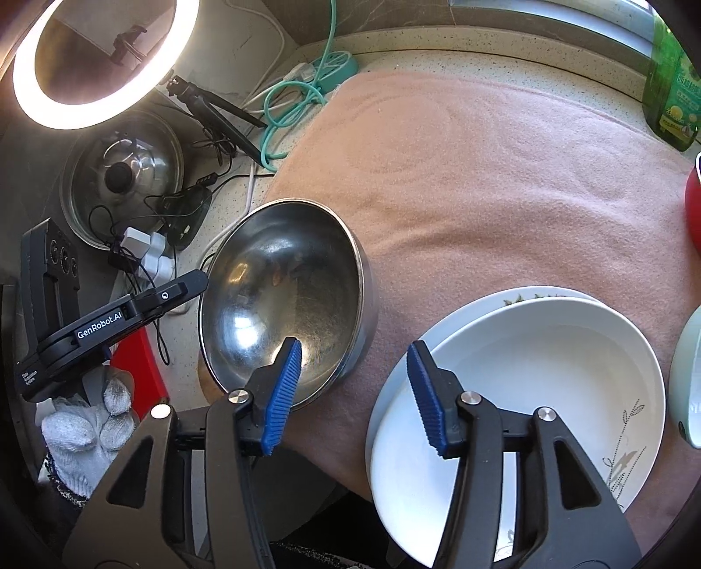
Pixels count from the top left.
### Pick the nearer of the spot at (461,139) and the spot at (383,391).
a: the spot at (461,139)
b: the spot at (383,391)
b

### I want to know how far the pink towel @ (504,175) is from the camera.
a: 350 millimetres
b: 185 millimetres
b

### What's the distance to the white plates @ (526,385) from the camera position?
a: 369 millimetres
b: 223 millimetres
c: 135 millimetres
c

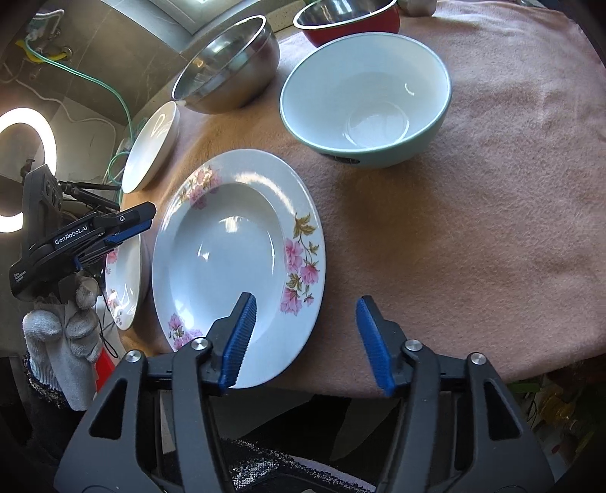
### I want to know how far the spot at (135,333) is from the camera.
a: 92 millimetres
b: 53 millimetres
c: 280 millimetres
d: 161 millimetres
c

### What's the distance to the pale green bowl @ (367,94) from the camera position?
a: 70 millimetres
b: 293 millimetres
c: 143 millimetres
c

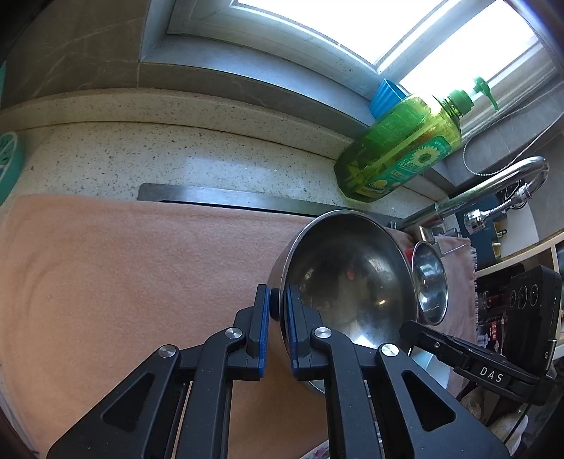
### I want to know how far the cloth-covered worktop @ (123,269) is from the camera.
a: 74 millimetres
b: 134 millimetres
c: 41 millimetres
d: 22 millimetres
b

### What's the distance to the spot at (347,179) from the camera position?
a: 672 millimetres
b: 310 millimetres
b

